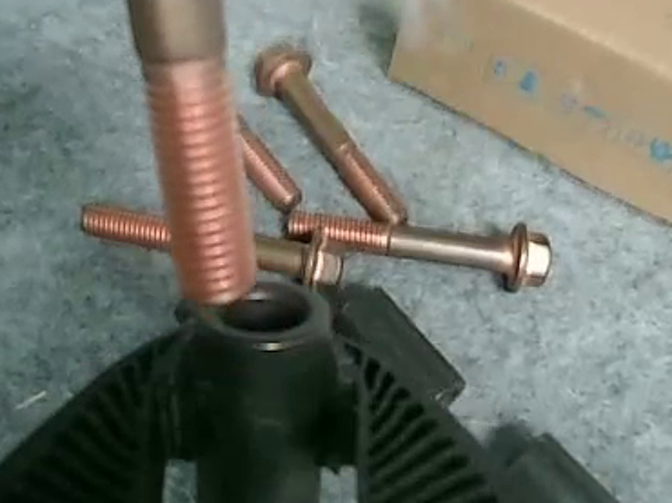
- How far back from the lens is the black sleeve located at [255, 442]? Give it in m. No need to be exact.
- 0.11 m.
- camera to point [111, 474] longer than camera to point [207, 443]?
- No.
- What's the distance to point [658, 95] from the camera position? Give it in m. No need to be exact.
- 0.23 m.
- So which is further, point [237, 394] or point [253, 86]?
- Point [253, 86].
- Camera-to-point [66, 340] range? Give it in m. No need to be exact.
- 0.21 m.
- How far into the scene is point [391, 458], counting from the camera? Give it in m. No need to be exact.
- 0.10 m.
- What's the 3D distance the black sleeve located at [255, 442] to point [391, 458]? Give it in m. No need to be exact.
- 0.02 m.
